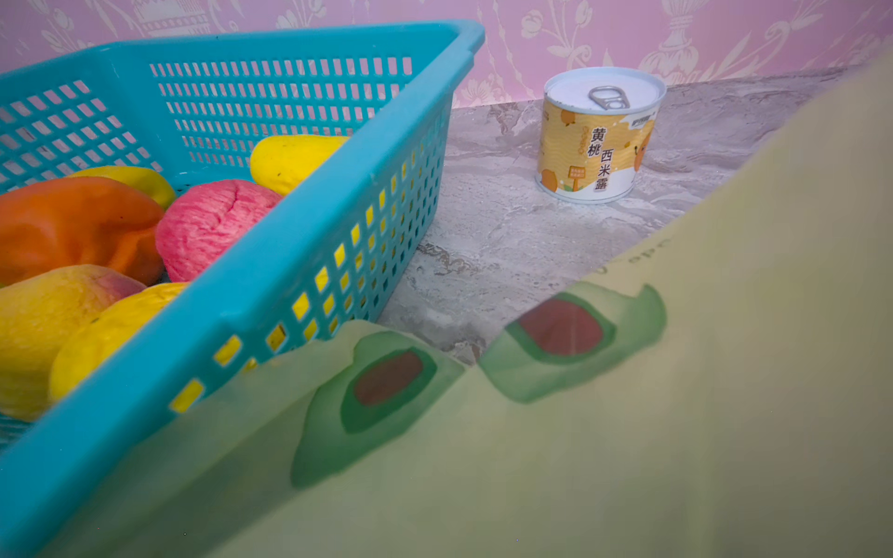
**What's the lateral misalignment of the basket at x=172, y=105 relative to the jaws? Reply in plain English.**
In the left-right direction, the basket is displaced from the claw by 24.4 cm left.

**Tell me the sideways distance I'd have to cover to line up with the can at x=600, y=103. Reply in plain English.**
I need to move sideways to line up with the can, and the move is 9.7 cm right.

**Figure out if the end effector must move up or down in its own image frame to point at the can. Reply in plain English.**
In the gripper's camera frame, the direction toward the can is up.

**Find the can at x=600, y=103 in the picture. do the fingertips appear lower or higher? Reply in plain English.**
The fingertips are lower in the picture.

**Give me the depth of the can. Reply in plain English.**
The distance from the camera to the can comes out to 19.6 cm.

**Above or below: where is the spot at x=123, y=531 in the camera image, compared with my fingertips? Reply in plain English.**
The spot at x=123, y=531 appears below the fingertips in the camera image.

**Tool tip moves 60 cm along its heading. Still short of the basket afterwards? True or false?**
false

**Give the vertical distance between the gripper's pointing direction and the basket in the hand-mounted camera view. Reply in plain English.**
From the hand camera's perspective, the basket is offset from the gripper centerline by 8.6 cm up.

